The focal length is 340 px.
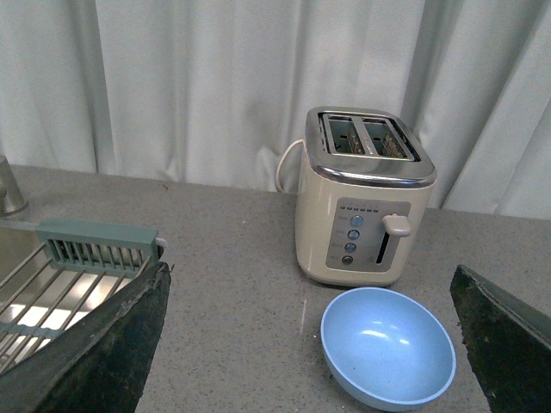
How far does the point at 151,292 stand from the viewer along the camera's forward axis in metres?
0.084

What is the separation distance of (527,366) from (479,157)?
60.5 cm

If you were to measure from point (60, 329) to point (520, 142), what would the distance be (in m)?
0.729

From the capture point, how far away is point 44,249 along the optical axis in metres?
0.518

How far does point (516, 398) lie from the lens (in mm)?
75

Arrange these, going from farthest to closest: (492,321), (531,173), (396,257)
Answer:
(531,173)
(396,257)
(492,321)

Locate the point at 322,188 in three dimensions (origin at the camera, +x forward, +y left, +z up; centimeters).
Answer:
(39.4, -5.4, 2.6)

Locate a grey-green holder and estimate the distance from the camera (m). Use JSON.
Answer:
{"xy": [97, 248], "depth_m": 0.504}

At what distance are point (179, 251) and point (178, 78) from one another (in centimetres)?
29.5

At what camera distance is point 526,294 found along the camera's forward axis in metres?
0.488

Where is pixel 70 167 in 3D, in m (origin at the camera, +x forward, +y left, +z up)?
(0.692, 0.416, 0.090)

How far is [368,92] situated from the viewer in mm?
557

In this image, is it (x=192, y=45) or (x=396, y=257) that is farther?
(x=192, y=45)

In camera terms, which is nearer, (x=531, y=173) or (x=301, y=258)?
(x=301, y=258)

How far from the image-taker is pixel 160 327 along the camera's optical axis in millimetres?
93

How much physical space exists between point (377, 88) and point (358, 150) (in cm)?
15.7

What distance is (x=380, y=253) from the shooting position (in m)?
0.425

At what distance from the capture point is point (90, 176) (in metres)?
0.680
